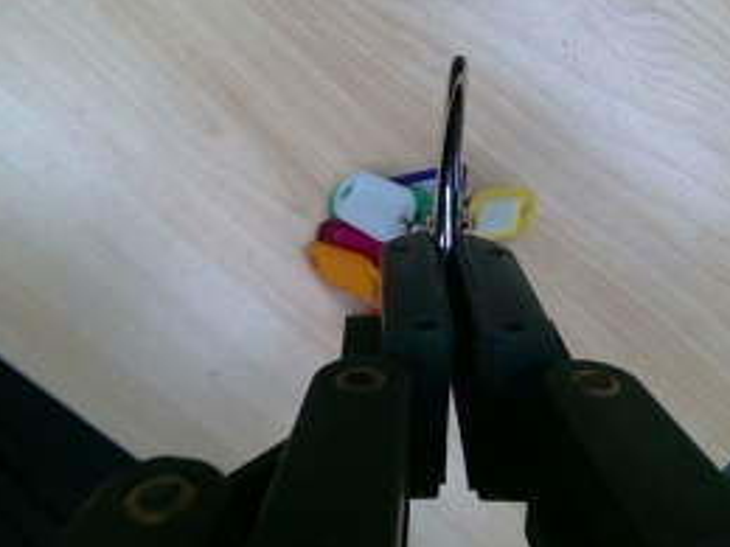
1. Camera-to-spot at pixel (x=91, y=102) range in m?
roughly 0.251 m
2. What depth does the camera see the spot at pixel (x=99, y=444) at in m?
roughly 0.305 m
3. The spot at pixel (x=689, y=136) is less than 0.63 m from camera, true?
yes
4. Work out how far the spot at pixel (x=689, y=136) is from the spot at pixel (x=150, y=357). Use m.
roughly 0.253 m
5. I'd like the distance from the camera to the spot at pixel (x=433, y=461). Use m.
roughly 0.082 m
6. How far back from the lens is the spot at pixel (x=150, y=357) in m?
roughly 0.270 m
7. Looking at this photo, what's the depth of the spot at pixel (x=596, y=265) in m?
roughly 0.266 m
